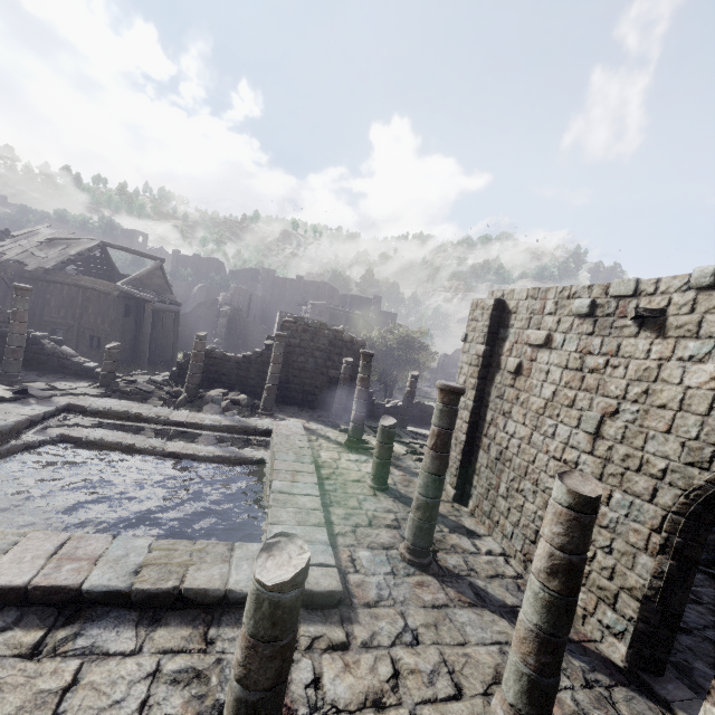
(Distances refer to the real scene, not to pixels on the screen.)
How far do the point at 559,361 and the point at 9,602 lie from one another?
1076 centimetres

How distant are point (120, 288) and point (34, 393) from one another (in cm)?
1390

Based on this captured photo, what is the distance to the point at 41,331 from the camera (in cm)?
2381

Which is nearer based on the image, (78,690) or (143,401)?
(78,690)

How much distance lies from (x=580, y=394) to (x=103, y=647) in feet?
30.5

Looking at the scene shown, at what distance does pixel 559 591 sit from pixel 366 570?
155 inches

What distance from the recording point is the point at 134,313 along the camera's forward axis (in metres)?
26.4

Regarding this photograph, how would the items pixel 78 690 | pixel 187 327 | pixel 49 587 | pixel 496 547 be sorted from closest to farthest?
pixel 78 690 < pixel 49 587 < pixel 496 547 < pixel 187 327

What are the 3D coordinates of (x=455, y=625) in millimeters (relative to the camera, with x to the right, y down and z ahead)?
(1696, 4643, 6203)

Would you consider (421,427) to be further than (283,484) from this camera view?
Yes

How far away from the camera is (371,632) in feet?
18.5

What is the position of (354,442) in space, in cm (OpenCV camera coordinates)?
(-11, 345, 1442)

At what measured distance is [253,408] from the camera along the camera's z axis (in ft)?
54.9

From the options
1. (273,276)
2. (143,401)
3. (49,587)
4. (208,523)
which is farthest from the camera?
(273,276)

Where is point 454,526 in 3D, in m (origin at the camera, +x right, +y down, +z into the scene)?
(2.65, 4.65, 9.82)

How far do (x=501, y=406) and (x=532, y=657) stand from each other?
21.9 ft

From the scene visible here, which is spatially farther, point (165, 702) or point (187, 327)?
point (187, 327)

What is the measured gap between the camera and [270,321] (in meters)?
60.7

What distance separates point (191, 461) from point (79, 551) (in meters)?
5.48

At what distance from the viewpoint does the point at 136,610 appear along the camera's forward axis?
5172mm

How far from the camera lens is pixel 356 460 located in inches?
518

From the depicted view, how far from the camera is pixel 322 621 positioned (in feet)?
18.6

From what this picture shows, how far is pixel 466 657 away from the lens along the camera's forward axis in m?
5.55
